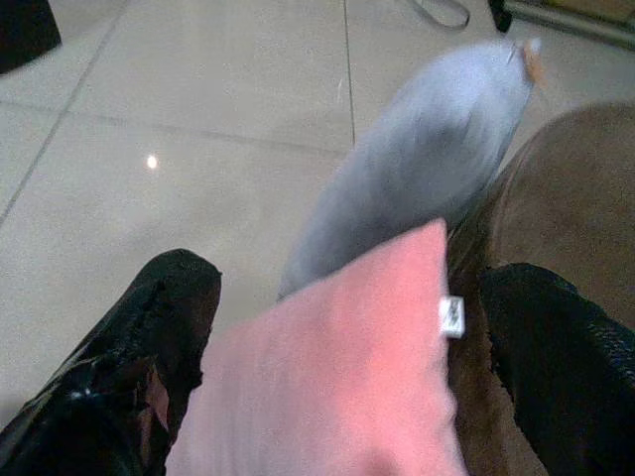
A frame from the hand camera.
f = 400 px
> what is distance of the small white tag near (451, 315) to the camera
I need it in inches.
10.8 in
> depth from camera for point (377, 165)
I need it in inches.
14.7 in
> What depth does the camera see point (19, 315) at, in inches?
22.4 in
